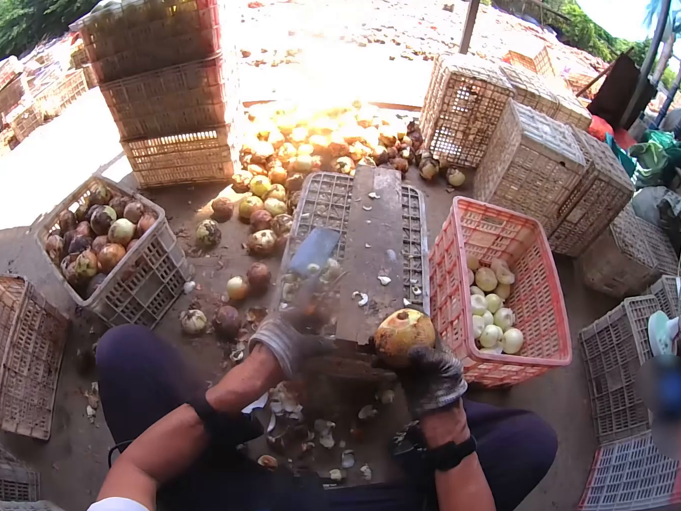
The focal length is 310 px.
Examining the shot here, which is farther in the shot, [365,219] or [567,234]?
[567,234]

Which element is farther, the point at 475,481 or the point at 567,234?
the point at 567,234

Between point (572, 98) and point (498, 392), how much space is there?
149.5 cm

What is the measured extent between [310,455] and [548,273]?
84.2cm

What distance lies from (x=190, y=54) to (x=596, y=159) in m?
1.424

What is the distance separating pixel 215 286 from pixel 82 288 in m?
0.429

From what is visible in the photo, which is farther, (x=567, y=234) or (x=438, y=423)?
(x=567, y=234)

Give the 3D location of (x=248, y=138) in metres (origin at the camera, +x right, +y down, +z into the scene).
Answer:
(-0.379, -0.497, 1.194)

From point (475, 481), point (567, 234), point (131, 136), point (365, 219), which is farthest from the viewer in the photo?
point (567, 234)

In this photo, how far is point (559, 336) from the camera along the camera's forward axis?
2.195ft

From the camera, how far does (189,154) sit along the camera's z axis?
1054 millimetres

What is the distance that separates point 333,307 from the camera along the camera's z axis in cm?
62.6

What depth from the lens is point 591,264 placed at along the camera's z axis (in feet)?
3.525

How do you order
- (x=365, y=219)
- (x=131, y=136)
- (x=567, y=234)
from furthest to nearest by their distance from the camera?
1. (x=567, y=234)
2. (x=131, y=136)
3. (x=365, y=219)

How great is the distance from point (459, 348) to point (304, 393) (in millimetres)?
413

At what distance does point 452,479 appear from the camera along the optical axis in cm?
29.5

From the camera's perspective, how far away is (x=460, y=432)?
0.321 metres

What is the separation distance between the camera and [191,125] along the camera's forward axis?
94.0 cm

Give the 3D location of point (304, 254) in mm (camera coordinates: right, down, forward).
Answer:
(-80, -3, 689)

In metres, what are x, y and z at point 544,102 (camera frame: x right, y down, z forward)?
(0.967, -0.719, 1.082)

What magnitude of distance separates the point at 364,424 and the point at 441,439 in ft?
1.537

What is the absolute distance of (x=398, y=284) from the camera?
2.189ft

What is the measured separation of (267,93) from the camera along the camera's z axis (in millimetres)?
1624
